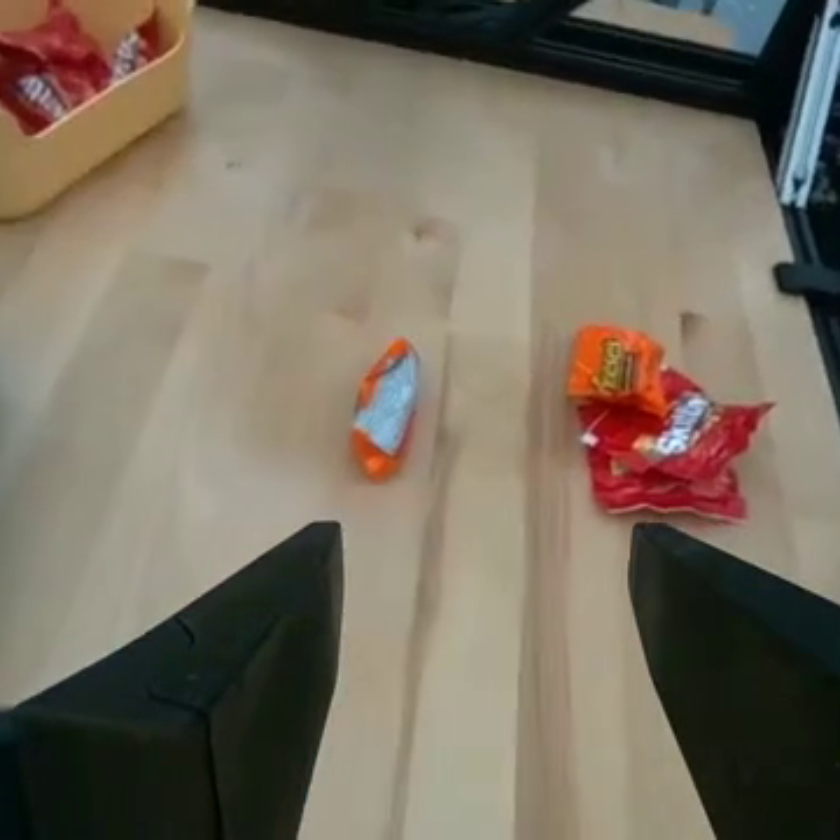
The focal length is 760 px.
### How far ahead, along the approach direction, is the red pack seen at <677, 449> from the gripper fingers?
25.6 cm forward.

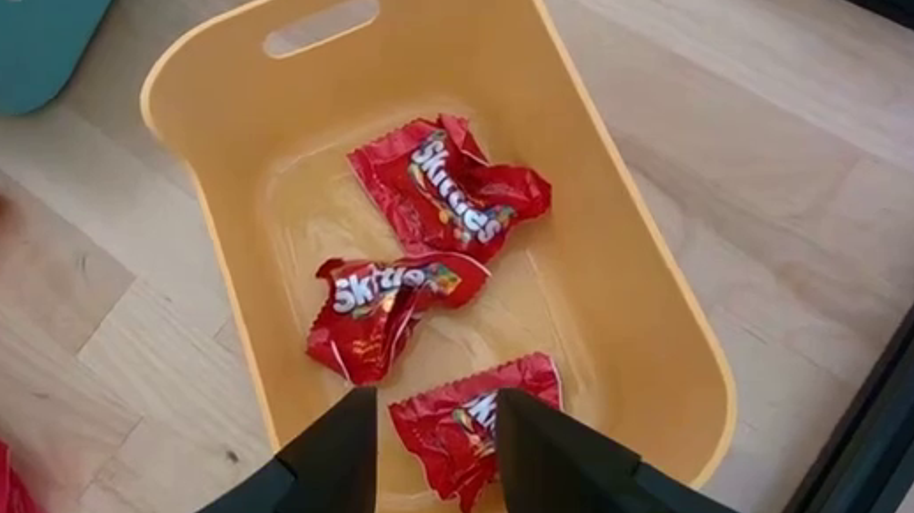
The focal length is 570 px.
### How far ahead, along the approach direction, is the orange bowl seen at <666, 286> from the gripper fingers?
6.6 cm forward.

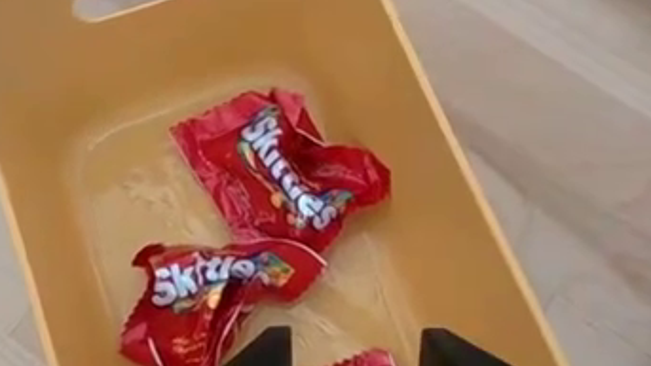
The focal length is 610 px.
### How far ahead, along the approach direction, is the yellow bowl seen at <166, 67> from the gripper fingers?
16.1 cm forward.

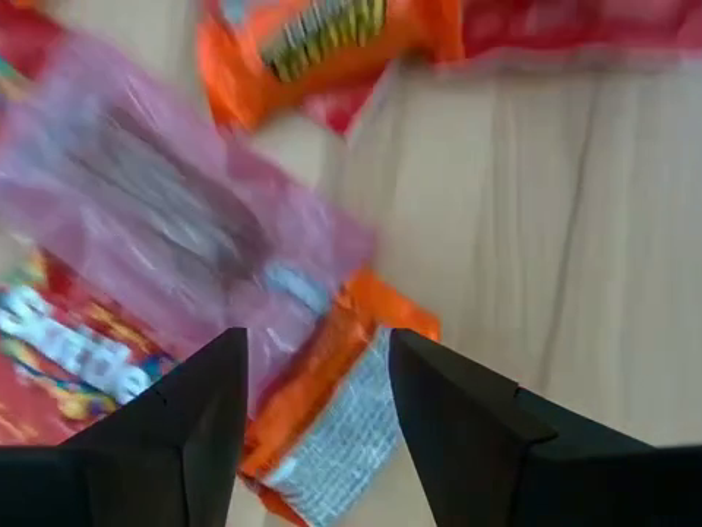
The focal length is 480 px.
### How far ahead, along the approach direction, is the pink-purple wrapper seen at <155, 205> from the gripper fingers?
4.0 cm forward.

